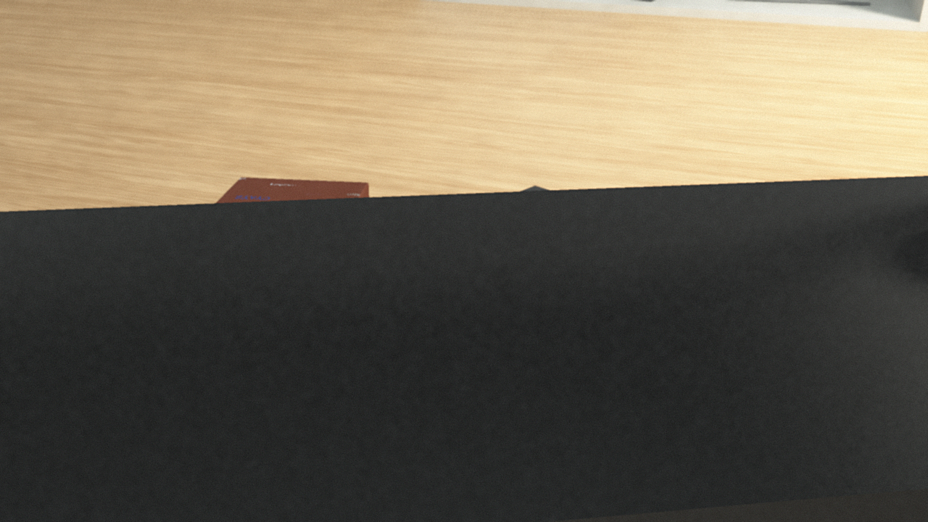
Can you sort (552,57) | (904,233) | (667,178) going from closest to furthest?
(904,233), (667,178), (552,57)

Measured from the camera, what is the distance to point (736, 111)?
39.47 inches

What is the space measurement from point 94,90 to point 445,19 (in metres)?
0.661

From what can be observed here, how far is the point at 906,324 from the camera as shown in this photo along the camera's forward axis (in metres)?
0.245

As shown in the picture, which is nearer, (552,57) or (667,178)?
(667,178)

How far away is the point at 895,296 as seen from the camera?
26.0 centimetres

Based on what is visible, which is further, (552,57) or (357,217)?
(552,57)

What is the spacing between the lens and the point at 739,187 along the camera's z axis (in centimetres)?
34.4

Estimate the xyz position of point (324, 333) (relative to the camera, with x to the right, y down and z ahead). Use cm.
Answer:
(-3.7, 1.9, 23.7)

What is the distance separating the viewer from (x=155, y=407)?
8.05 inches

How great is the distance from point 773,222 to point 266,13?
140.6 cm

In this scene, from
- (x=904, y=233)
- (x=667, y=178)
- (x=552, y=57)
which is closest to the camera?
(x=904, y=233)

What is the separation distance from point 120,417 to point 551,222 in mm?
160

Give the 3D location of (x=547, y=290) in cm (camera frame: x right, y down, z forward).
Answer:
(2.5, 0.9, 26.1)

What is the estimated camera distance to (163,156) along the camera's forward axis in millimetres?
836

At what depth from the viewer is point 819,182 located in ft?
1.149

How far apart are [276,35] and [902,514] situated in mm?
1321

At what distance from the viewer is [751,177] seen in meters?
0.798

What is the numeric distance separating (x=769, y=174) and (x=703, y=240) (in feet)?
1.805

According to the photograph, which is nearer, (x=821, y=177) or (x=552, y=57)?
(x=821, y=177)

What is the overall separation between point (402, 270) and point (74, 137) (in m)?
0.728

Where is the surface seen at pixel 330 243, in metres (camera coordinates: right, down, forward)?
(-0.044, -0.006, 0.291)

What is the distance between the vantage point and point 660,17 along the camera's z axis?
1571 millimetres
